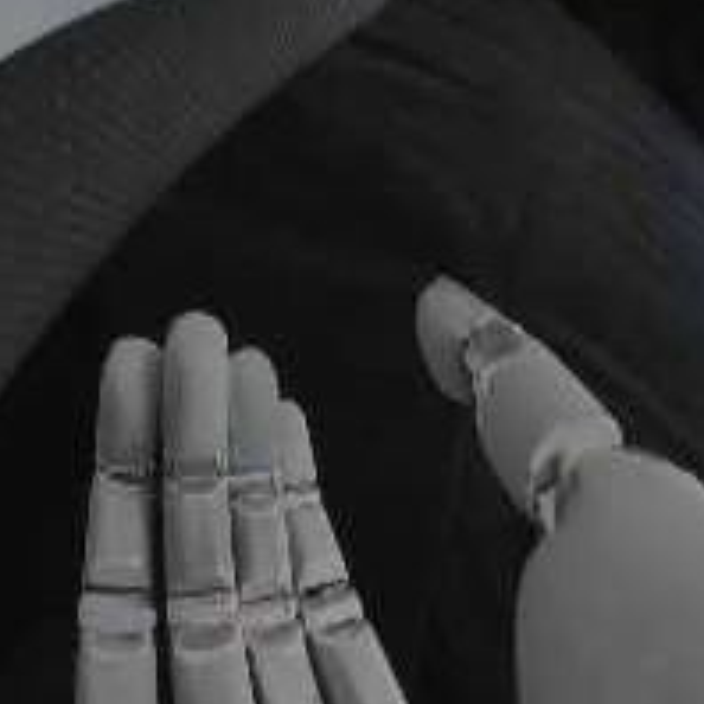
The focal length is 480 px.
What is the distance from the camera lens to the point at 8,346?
23.5cm

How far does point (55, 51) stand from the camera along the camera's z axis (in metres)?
0.187

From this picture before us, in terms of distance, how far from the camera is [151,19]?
242mm

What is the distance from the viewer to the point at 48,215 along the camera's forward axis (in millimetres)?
232

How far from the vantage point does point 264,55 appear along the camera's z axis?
41.1 cm

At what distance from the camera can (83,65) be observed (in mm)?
209

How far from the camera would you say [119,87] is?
245 millimetres

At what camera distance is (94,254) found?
0.964 ft

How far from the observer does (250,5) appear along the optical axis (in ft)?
1.113
